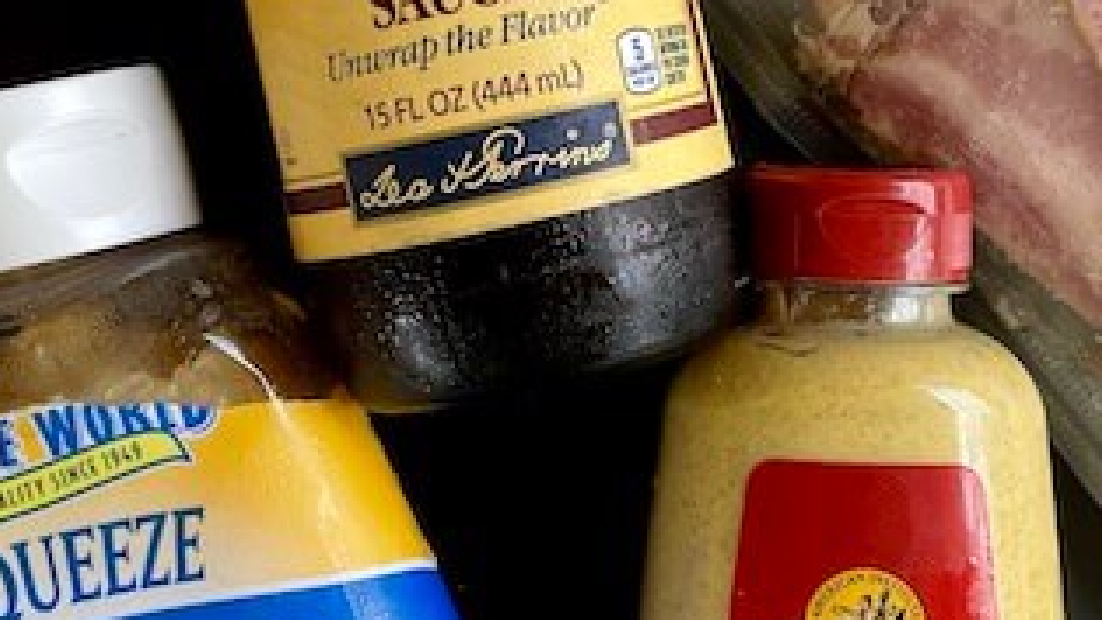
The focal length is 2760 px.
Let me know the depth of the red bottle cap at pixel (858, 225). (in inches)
Approximately 17.0 in

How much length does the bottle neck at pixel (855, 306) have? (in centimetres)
Approximately 3.1 cm

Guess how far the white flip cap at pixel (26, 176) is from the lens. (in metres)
Approximately 0.423 m

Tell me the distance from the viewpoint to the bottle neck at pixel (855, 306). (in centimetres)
Approximately 44.9 cm

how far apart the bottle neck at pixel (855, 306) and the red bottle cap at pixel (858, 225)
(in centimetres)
Approximately 2.2 cm

